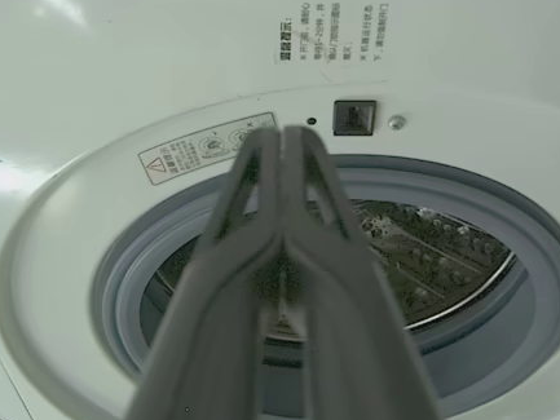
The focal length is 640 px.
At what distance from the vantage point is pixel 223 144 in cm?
34.5

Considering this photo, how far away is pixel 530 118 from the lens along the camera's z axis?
1.081ft

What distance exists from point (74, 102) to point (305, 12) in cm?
12.0

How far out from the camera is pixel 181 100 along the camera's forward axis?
29.7 cm

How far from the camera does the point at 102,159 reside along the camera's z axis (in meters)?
0.350

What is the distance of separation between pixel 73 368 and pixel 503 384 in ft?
1.130

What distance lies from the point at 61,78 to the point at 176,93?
53 millimetres

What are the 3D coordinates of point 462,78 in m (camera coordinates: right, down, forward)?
(0.083, -0.061, 0.288)

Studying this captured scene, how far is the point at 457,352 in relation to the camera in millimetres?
589

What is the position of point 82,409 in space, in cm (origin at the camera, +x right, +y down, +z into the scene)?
(-16.7, 16.4, 56.2)

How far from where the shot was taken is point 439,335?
61.7cm

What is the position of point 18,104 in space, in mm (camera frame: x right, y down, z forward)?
(-126, -51, 299)

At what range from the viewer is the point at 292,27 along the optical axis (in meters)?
0.268

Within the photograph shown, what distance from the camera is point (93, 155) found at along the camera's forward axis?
1.102 ft

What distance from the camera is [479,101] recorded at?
0.321 metres
